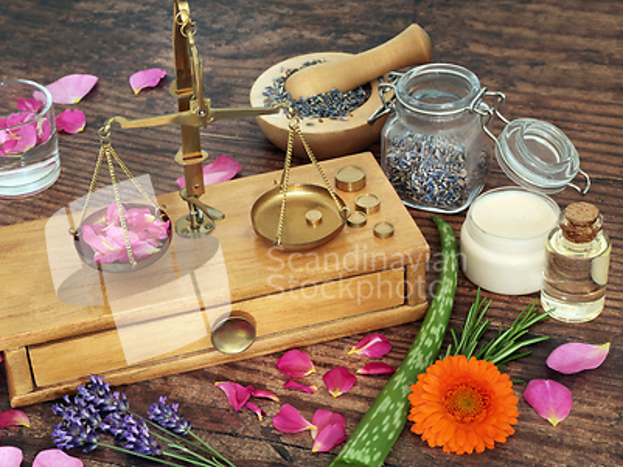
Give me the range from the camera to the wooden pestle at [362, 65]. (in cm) 72.9cm.
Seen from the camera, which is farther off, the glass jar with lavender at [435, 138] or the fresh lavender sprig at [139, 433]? The glass jar with lavender.
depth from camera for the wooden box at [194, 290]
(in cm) 60.5cm.
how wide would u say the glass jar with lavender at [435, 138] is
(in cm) 6.3cm.
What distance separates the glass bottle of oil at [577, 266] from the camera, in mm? 610mm.
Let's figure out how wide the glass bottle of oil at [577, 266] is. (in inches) 1.3in.
